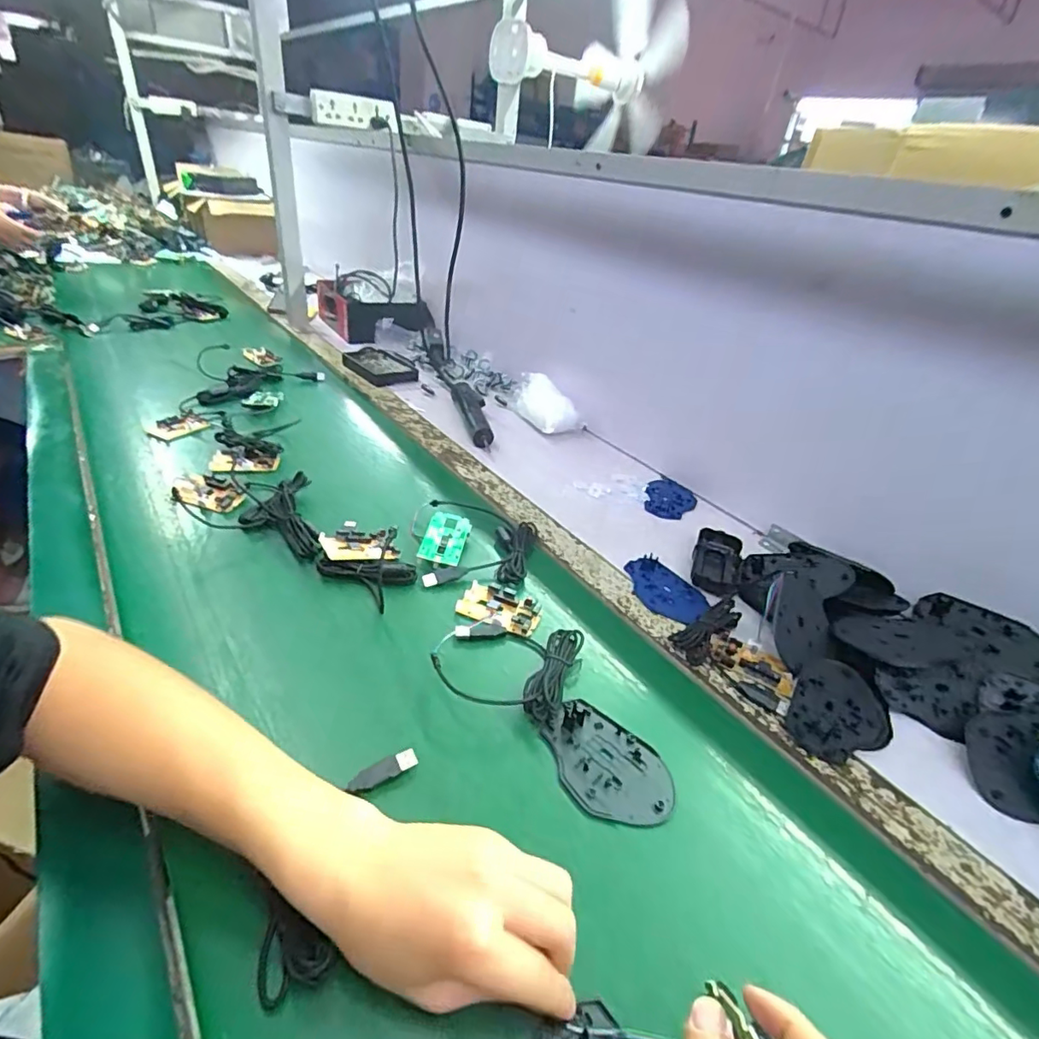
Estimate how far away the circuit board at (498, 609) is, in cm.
52.8
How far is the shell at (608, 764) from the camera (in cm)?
40.4
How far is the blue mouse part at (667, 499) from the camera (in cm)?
77.3
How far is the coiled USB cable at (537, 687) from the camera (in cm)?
46.0
